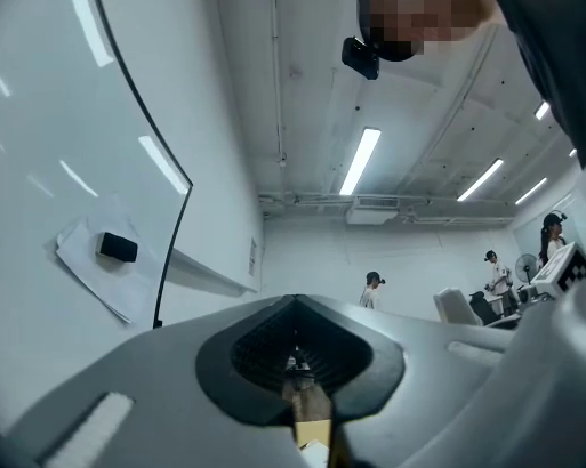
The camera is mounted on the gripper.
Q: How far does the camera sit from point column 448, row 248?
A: 362.6 centimeters
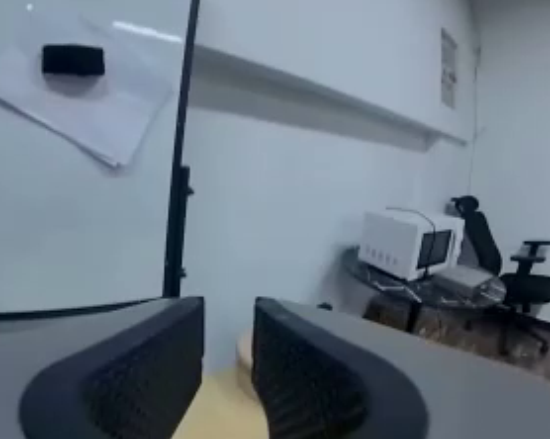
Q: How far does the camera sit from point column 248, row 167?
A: 113.8 centimeters
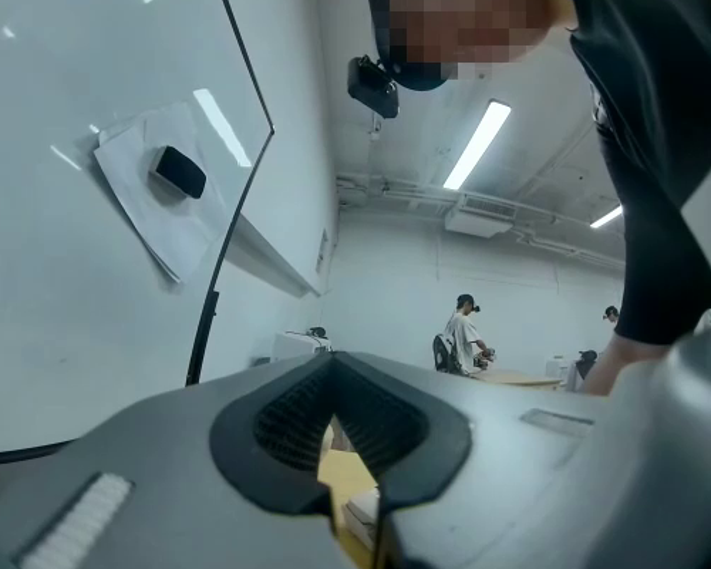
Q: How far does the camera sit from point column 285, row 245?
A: 135.6 centimeters
